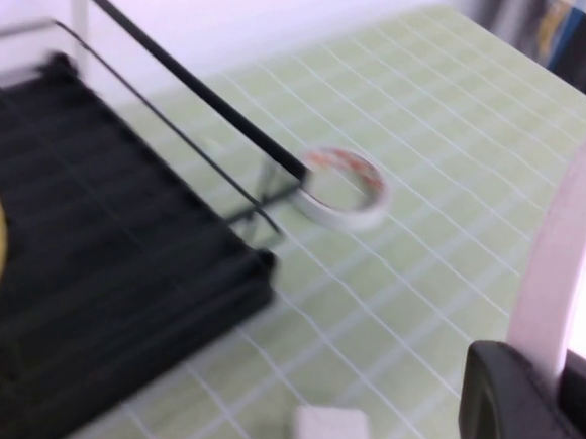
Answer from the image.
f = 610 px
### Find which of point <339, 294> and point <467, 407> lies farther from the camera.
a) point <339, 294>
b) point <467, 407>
a

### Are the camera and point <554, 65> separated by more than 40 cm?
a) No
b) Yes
b

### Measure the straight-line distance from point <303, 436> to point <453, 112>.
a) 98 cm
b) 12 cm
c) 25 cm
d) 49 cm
d

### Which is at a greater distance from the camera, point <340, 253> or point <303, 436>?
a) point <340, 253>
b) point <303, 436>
a

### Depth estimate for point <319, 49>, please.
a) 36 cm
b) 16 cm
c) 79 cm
c

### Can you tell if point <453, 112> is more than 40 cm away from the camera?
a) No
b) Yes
b

